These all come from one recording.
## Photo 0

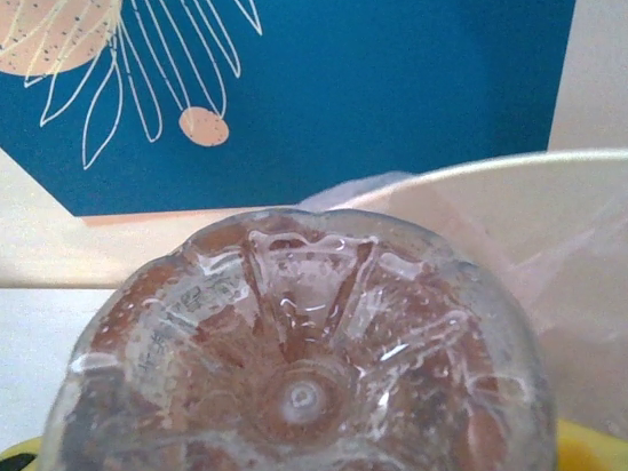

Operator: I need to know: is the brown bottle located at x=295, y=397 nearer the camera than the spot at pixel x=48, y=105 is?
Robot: yep
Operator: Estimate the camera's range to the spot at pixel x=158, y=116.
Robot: 32.0 centimeters
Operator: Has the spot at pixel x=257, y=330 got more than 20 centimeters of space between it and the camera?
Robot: nope
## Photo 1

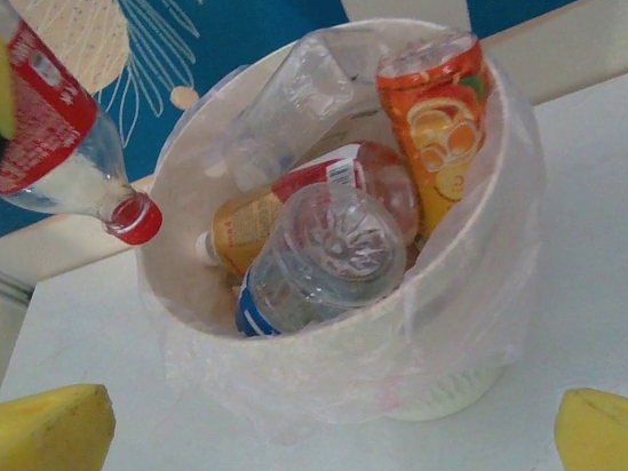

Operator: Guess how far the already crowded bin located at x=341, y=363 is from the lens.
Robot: 21.6 centimeters
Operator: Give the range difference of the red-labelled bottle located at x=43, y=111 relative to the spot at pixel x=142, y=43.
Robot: -33.5 centimeters
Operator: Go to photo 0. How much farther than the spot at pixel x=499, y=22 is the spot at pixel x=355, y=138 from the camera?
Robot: 7.9 centimeters
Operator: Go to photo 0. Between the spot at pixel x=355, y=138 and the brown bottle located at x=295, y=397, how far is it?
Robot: 25.0 centimeters
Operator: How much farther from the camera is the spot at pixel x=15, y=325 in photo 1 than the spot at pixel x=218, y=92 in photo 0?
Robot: 60.8 centimeters
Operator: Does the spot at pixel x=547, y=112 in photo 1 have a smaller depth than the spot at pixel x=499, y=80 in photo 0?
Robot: nope
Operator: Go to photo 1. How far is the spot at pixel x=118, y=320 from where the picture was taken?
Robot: 74.1 centimeters
